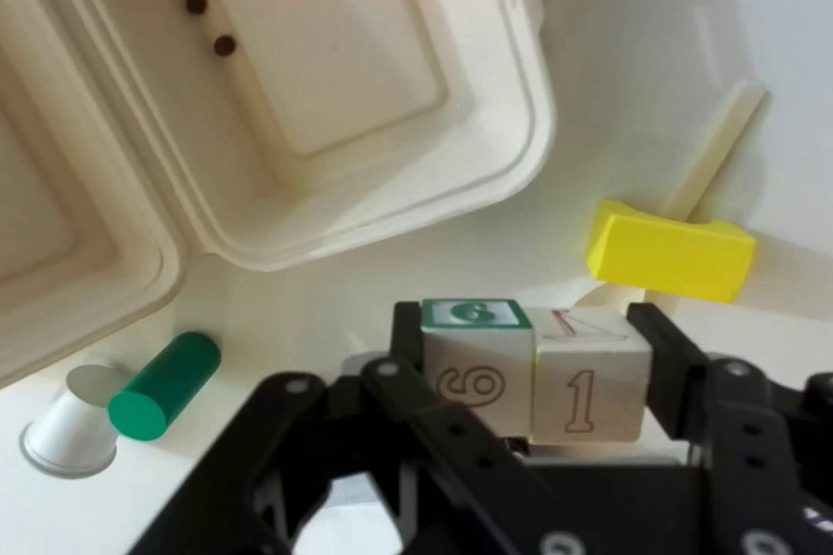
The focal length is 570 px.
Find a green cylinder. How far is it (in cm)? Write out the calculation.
Position in the image: (147, 405)
Endpoints: (145, 366), (185, 406)
Span in pixels = √((185 − 145)² + (406 − 366)²) = 57 px
Physical span ≈ 2.8 cm
Distance from the camera = focal length × physical span ÷ span in pixels = 570 × 2.8 ÷ 57 = 28.0 cm
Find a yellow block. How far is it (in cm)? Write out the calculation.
Position in the image: (662, 255)
Endpoints: (662, 291), (676, 221)
Span in pixels = √((676 − 662)² + (291 − 221)²) = 71 px
Physical span ≈ 3.0 cm
Distance from the camera = focal length × physical span ÷ span in pixels = 570 × 3.0 ÷ 71 = 24.1 cm
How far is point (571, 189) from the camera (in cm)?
26.0
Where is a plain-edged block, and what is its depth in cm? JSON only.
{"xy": [593, 357], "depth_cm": 14.2}
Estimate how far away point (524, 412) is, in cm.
14.6
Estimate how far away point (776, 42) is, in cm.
23.0
